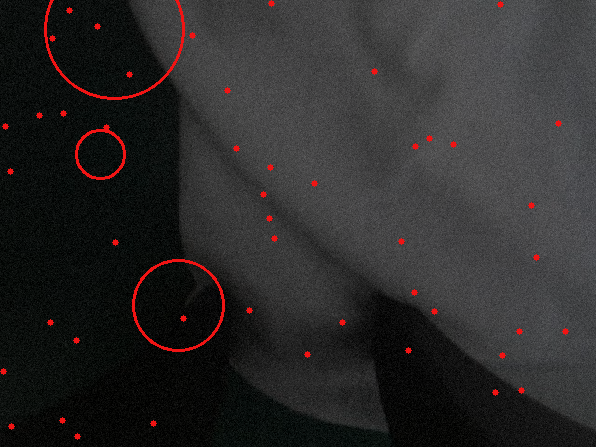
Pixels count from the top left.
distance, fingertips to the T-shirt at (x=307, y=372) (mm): 14
